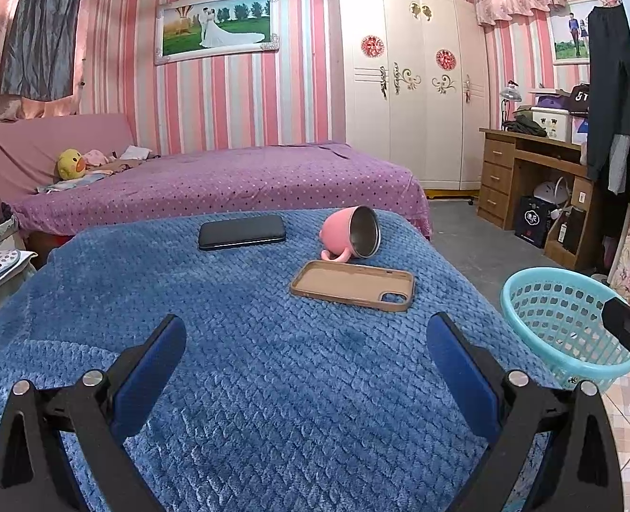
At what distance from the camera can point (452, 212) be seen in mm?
2285

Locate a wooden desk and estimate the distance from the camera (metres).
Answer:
[534, 189], 1.738 metres

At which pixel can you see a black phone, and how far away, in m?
(241, 232), 0.501 m

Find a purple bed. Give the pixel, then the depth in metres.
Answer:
(219, 184), 1.117 metres

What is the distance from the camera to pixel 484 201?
6.973 ft

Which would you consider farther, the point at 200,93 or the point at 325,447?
the point at 200,93

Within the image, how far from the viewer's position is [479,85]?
2.27m

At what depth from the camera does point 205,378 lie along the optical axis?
0.23 m

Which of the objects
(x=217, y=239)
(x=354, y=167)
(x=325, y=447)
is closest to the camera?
(x=325, y=447)

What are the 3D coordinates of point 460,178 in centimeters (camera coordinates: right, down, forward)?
(146.4, -75.1, 264.1)

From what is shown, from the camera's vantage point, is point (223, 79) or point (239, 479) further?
point (223, 79)

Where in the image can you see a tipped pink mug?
[353, 234]

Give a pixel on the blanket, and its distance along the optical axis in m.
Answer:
[257,361], 0.257 m

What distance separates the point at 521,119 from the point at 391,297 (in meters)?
2.28

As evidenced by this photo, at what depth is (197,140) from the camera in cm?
274.5

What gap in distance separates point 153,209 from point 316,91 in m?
2.33

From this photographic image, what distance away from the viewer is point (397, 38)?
2.03 metres

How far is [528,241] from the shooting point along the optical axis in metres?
1.69

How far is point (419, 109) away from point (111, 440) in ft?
9.31

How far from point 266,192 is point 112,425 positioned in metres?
1.09

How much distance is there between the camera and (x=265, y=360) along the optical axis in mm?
259

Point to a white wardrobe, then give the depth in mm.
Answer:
(415, 88), 2241 mm

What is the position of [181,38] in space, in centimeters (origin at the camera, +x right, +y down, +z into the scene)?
(-137.7, -223.6, 220.7)
